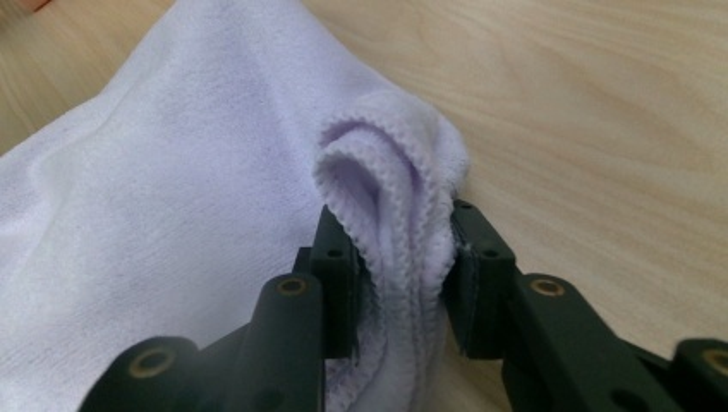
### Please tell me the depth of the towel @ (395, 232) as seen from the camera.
About 83 mm

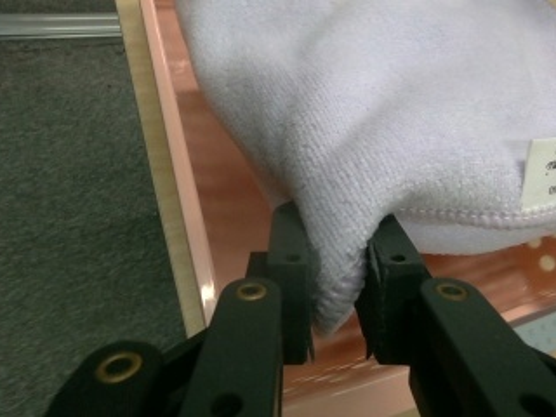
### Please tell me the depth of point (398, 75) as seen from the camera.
About 116 mm

